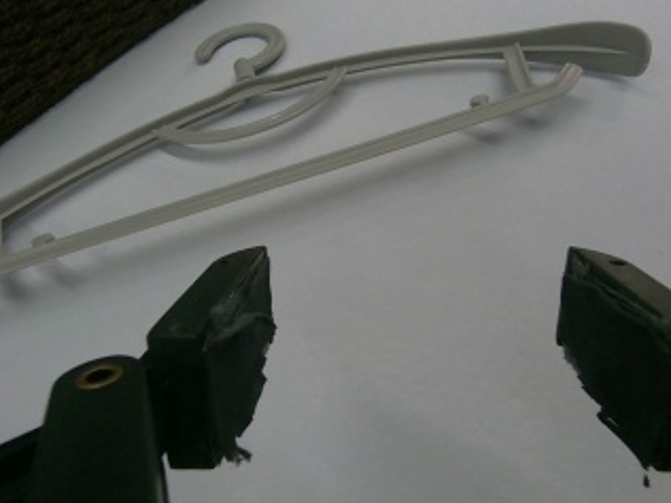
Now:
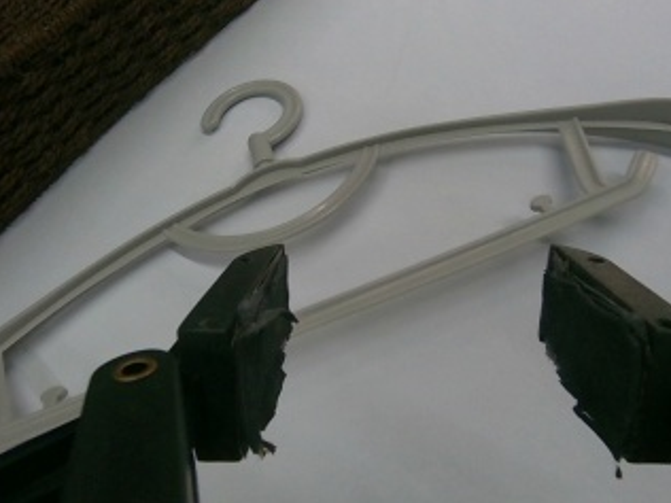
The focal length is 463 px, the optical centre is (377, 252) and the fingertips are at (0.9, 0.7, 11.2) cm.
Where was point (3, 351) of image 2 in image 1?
[2, 219]
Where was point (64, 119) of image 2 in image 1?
[73, 42]
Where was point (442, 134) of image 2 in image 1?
[402, 57]
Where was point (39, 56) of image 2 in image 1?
out of view
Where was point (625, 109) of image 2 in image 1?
[560, 33]
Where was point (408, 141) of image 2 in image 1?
[373, 63]
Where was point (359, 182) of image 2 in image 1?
[329, 91]
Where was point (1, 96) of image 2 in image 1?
[19, 8]
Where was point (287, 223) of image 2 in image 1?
[263, 123]
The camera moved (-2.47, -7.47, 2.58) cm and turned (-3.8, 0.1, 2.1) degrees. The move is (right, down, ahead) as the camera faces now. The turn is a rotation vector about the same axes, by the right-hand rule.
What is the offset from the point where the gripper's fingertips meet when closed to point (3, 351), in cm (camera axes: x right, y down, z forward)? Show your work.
In image 1: (2, 219)
Lens distortion: small
Without the rotation = (2, 219) rotated by (3.8, -0.1, -2.1) degrees = (-3, 202)
Disparity in y = 202 - 351 = -149 px
Pixels from centre = 202 - 252 = -50 px
Depth = (focal length * move down - pixels from centre * move ahead) / disparity = (463 * (-7.47) - (-50) * 2.58) / (-149) = (-3458.61 - (-129)) / (-149) = -3329.61 / (-149) = 22.3 cm
Right of the camera ≈ -18.2 cm
Down from the camera ≈ 4.8 cm
From the fingertips = (right, down, depth) - fingertips = (-18.2, 4.8, 22.3) - (0.9, 0.7, 11.2) = (-19.1, 4.1, 11.1) cm
Would closing now pinch that exact spot? no
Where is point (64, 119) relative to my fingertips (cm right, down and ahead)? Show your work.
In image 1: (73, 42)
Lens distortion: small
Without the rotation = (73, 42) rotated by (3.8, -0.1, -2.1) degrees = (54, 15)
Disparity in y = 15 - 119 = -104 px
Pixels from centre = 15 - 252 = -237 px
Depth = (focal length * move down - pixels from centre * move ahead) / disparity = (463 * (-7.47) - (-237) * 2.58) / (-104) = (-3458.61 - (-611.46)) / (-104) = -2847.15 / (-104) = 27.4 cm
Right of the camera ≈ -18.7 cm
Down from the camera ≈ -7.9 cm
From the fingertips = (right, down, depth) - fingertips = (-18.7, -7.9, 27.4) - (0.9, 0.7, 11.2) = (-19.6, -8.6, 16.2) cm
Would closing now pinch that exact spot? no
